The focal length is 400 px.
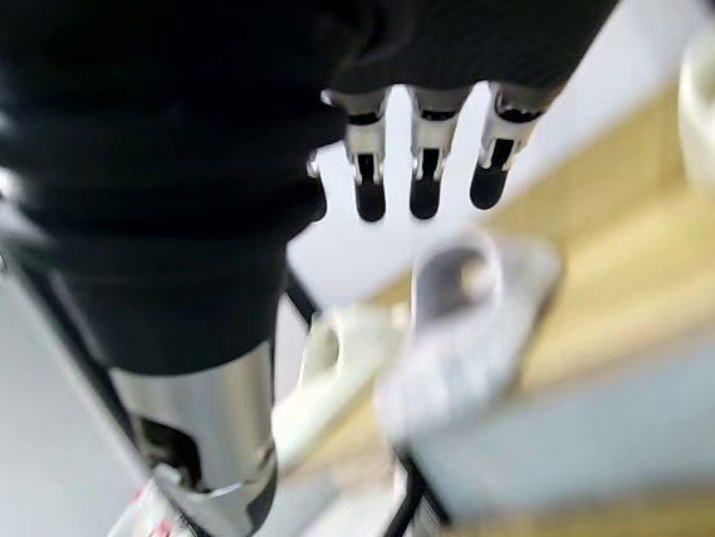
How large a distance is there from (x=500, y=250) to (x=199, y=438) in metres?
0.268

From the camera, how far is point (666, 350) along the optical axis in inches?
6.71

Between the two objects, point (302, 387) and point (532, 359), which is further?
point (302, 387)

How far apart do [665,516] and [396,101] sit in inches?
19.89

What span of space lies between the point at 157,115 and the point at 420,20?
0.041 metres

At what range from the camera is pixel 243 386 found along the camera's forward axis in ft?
0.209

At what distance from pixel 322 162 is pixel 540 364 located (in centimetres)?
40.5

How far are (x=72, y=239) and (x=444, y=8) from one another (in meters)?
0.059

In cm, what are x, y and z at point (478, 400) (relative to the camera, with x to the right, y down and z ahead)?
(6.6, 7.2, 21.1)

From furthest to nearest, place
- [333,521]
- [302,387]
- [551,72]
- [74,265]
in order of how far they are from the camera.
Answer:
[333,521] > [302,387] > [551,72] > [74,265]

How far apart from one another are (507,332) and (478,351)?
2.2cm

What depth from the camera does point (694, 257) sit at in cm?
20.6

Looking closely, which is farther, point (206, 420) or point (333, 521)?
point (333, 521)

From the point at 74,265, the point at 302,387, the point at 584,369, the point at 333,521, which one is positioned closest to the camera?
the point at 74,265

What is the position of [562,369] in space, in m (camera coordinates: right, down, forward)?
(0.102, 0.050, 0.194)

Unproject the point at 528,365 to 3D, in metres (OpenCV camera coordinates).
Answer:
(0.094, 0.054, 0.215)

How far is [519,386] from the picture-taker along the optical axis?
0.668 ft

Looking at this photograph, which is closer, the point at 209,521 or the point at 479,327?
the point at 209,521

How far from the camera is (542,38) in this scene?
0.223ft

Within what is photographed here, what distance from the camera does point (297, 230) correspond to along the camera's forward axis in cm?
6.1

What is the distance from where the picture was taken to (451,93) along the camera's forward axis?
0.106 metres

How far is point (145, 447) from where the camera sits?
0.200 ft

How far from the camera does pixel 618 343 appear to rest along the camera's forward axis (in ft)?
0.605
